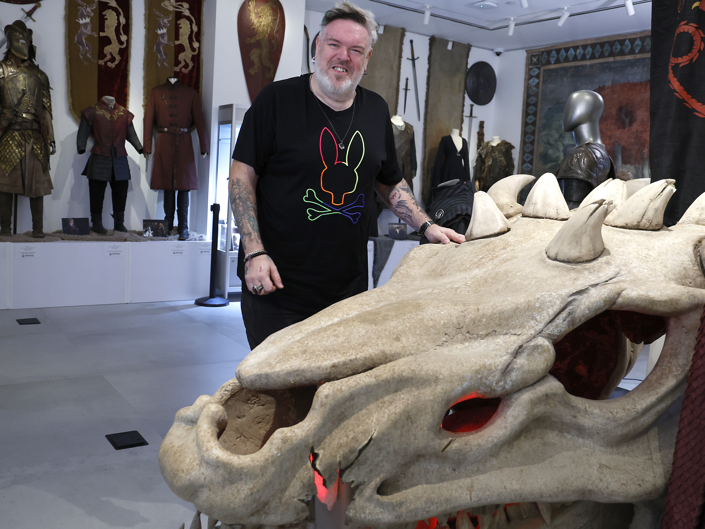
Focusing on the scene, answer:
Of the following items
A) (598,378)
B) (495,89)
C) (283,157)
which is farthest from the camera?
(495,89)

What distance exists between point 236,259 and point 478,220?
5.73 metres

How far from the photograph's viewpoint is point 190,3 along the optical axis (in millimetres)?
7275

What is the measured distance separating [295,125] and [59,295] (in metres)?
5.09

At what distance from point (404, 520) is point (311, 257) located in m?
1.25

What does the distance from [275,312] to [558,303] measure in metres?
1.18

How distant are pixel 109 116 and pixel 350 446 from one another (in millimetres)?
6535

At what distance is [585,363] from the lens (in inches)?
63.3

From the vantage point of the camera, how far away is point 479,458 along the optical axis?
1.13m

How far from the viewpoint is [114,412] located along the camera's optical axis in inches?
144

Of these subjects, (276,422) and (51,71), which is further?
(51,71)

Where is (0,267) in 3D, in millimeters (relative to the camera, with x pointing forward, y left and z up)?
(6046, 3360, -29)

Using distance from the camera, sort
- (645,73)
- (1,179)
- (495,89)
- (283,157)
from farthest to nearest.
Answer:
(495,89)
(645,73)
(1,179)
(283,157)

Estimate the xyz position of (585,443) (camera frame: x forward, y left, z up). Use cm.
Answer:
(123, -45, -35)

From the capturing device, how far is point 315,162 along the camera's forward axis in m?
2.15

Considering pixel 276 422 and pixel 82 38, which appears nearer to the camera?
pixel 276 422

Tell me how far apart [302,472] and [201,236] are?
6.57 meters

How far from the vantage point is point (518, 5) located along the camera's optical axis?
8021 millimetres

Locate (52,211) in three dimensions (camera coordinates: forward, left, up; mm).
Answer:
(7081, 3350, 589)

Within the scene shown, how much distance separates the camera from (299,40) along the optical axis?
7579 millimetres

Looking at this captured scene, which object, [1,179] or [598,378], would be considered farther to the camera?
[1,179]

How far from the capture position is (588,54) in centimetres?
929

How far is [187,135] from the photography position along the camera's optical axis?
715 cm
